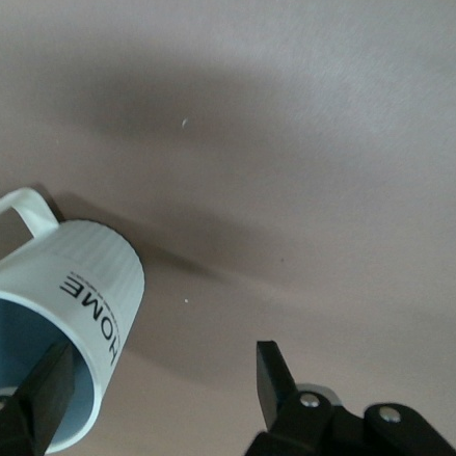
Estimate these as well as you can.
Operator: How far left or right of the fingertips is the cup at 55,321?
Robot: Left 1.7in.
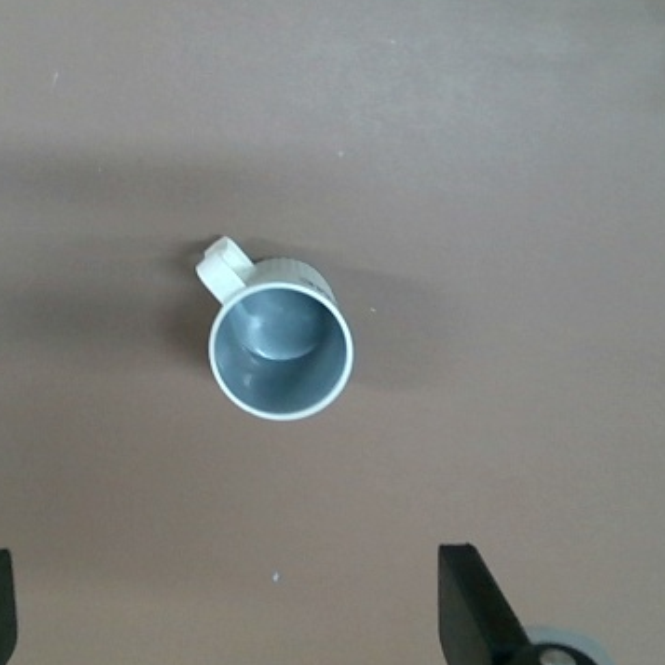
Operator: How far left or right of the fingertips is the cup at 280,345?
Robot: Right 0.7in.
